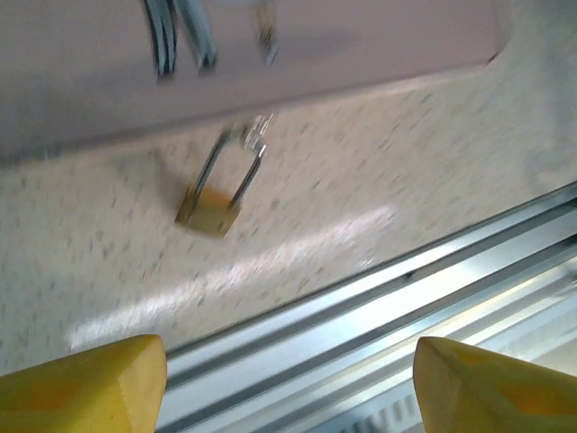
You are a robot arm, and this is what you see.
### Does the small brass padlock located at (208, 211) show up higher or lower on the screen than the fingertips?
Higher.

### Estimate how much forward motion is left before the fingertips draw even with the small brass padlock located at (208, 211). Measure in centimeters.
12.0 cm.

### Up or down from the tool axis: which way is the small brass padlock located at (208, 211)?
Down.

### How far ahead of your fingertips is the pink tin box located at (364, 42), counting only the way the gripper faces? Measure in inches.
4.0 in.

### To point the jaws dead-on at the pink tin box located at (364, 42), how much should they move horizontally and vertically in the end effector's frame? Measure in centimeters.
Right by 2.9 cm and up by 6.3 cm.

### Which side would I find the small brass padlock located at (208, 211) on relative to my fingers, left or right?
Left.

